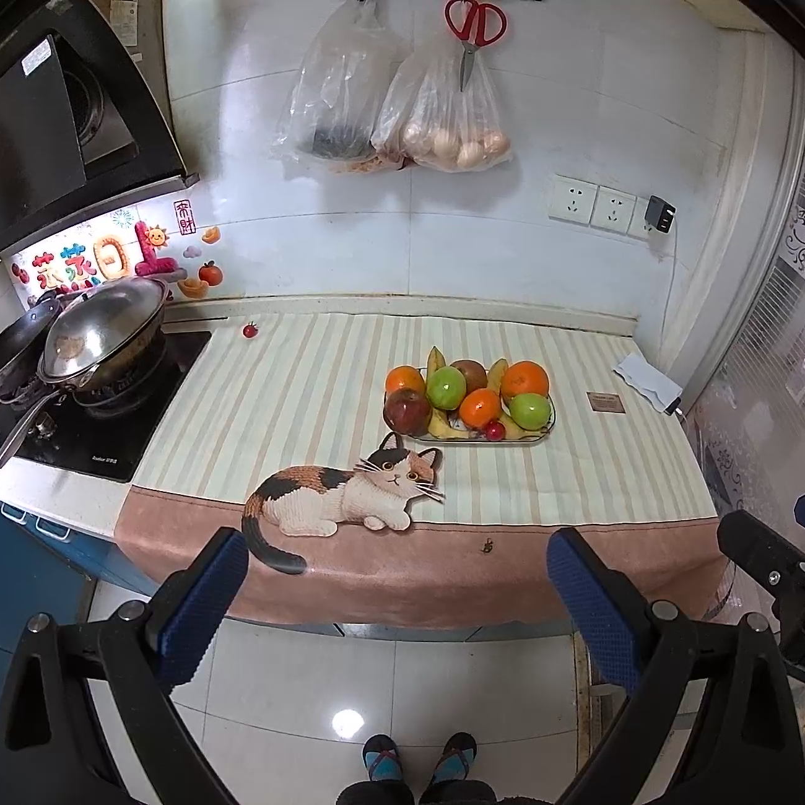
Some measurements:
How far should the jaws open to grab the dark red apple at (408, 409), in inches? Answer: ~2.6in.
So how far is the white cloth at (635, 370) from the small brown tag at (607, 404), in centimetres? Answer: ~13.2cm.
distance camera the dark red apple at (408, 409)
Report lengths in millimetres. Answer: ~519mm.
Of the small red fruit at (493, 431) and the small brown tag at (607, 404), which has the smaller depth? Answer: The small red fruit.
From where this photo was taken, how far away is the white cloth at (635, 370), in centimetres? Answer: ~67.9cm.
